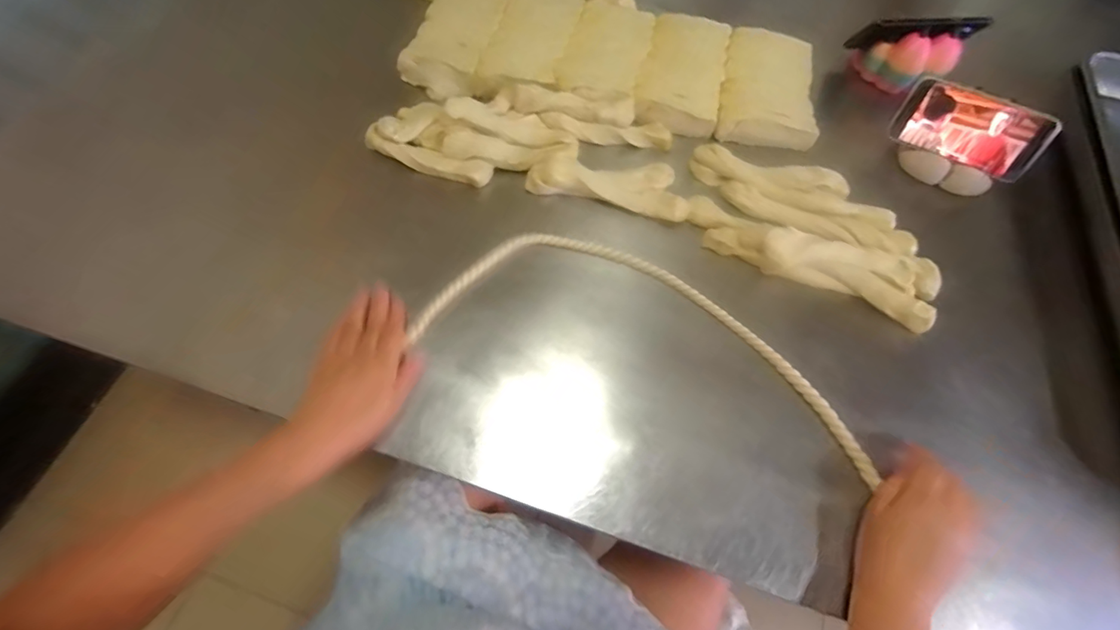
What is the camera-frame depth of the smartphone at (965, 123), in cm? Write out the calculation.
Edge pixels: (903, 102), (1041, 154)
Actual span across the view ~ 17.1 cm
Span in pixels = sqrt((1041 - 903)**2 + (154 - 102)**2) = 147 px
Focal length ~ 480 px
Depth = focal length * actual span / span in pixels = 480 * 17.1 / 147 = 55.8 cm
